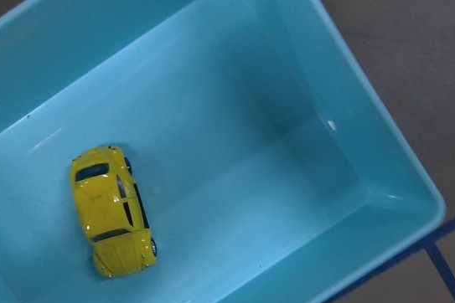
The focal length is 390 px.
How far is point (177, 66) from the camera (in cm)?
32.2
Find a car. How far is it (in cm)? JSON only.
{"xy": [108, 202], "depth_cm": 29.1}
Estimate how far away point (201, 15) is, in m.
0.320
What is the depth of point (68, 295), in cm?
33.5
